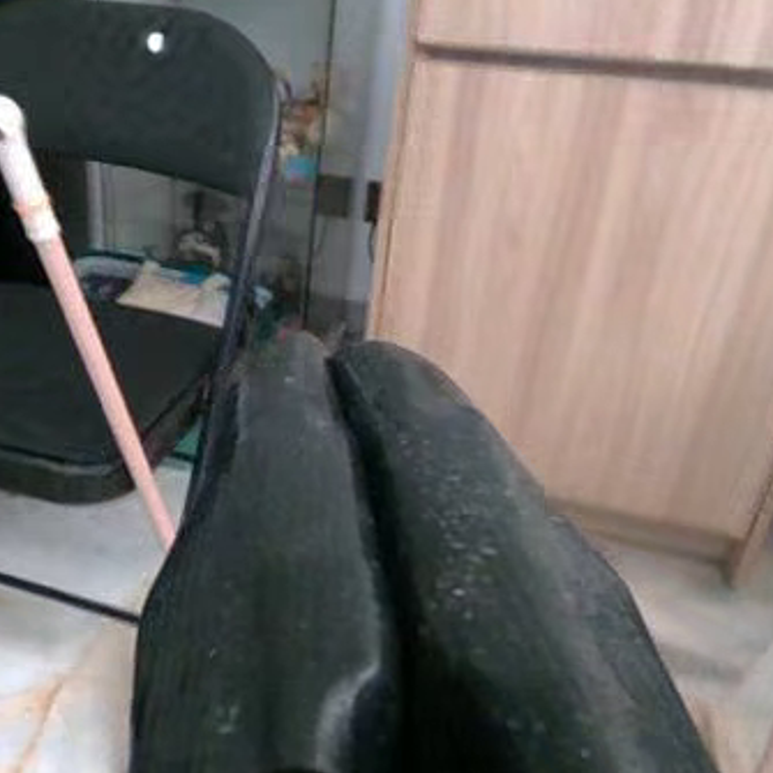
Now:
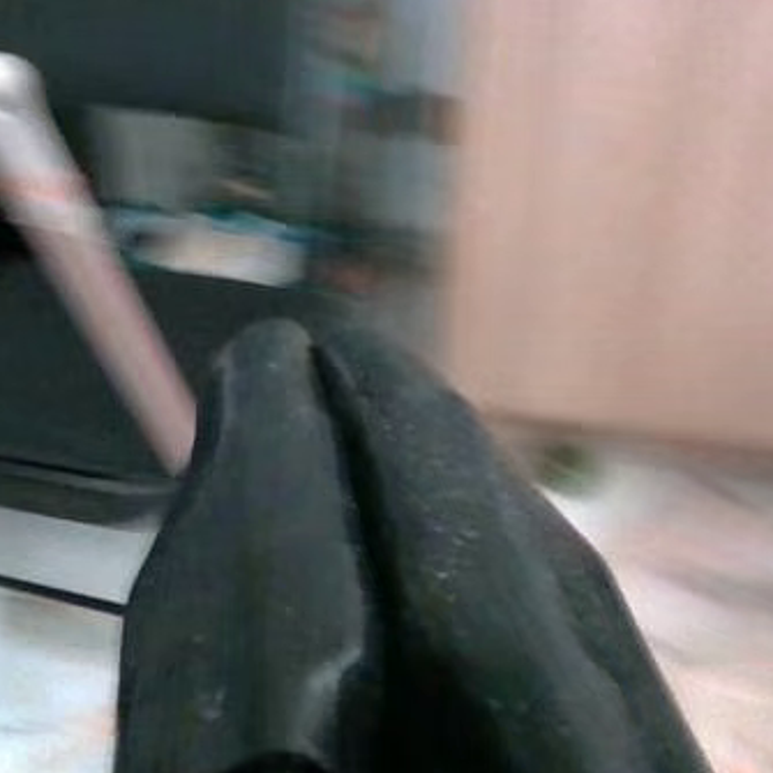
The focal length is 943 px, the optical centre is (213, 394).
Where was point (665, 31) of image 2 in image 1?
[552, 146]
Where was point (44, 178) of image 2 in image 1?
[32, 200]
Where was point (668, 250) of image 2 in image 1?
[548, 330]
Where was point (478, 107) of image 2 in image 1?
[402, 191]
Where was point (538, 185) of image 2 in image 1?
[444, 264]
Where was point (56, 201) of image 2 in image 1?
[39, 219]
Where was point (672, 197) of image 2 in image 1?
[553, 285]
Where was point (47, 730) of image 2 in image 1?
out of view
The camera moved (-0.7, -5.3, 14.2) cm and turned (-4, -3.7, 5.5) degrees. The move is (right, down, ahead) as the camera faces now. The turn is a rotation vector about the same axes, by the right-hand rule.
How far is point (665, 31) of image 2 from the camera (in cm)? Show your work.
Match in image 1: (552, 146)
Lens distortion: small
With the camera's turn undone = (552, 146) rotated by (4, 3.7, -5.5) degrees = (601, 31)
Shift in x = 601 - 665 = -64 px
Pixels from centre = 601 - 213 = 388 px
Depth = (focal length * move right - pixels from centre * move ahead) / shift = (943 * (-0.7) - 388 * 14.2) / (-64) = (-660.1 - 5509.6) / (-64) = -6169.7 / (-64) = 96.4 cm
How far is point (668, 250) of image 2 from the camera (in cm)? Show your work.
Match in image 1: (548, 330)
Lens distortion: small
With the camera's turn undone = (548, 330) rotated by (4, 3.7, -5.5) degrees = (610, 225)
Shift in x = 610 - 668 = -58 px
Pixels from centre = 610 - 213 = 397 px
Depth = (focal length * move right - pixels from centre * move ahead) / shift = (943 * (-0.7) - 397 * 14.2) / (-58) = (-660.1 - 5637.4) / (-58) = -6297.5 / (-58) = 108.6 cm
